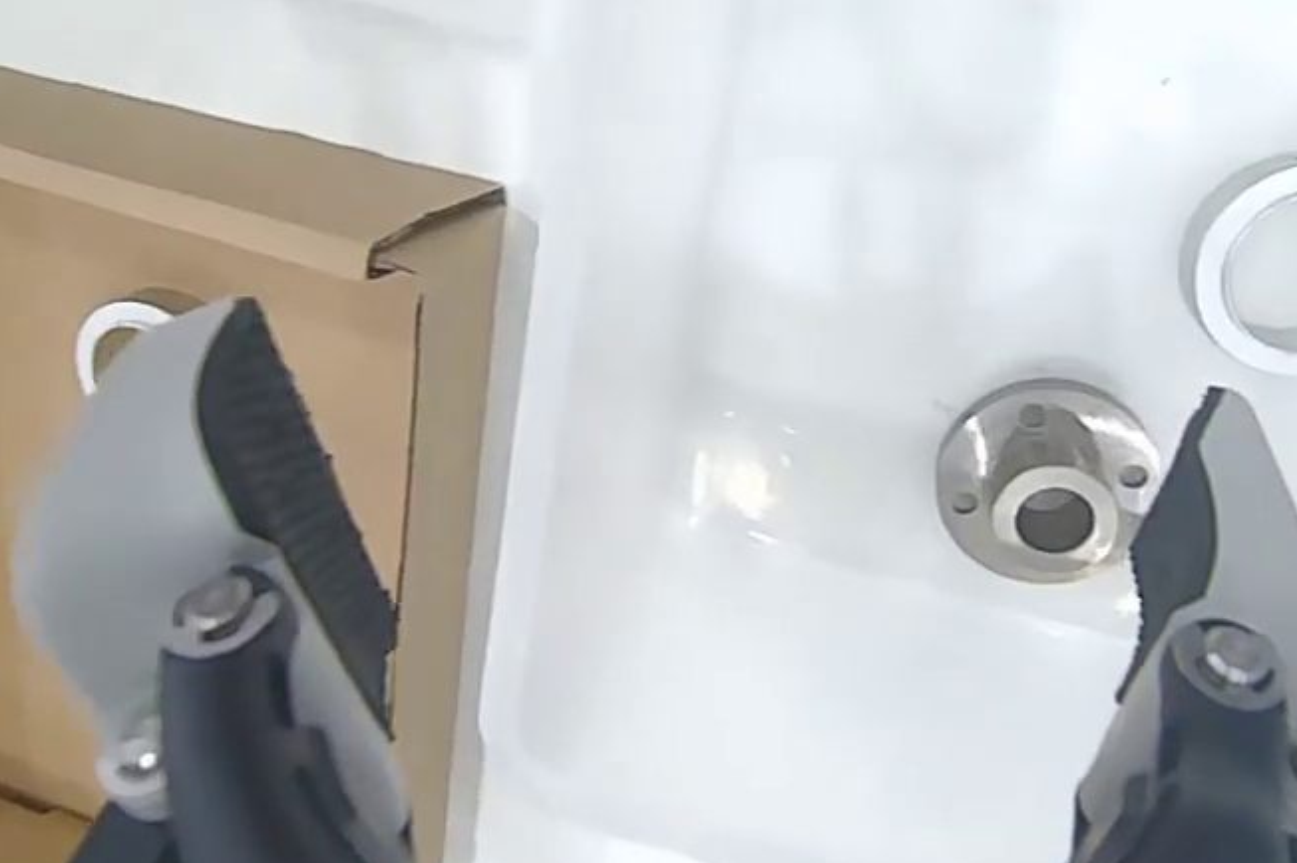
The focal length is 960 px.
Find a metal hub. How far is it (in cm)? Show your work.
Position in the image: (1049, 476)
Edges: (999, 574), (1085, 386)
Size in pixels = √((1085 - 999)² + (574 - 386)²) = 207 px
True size ≈ 5.1 cm
Distance = focal length × true size / size in pixels = 960 × 5.1 / 207 = 23.7 cm
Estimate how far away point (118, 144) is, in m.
0.218
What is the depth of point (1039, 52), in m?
0.214
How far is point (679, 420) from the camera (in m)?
0.263
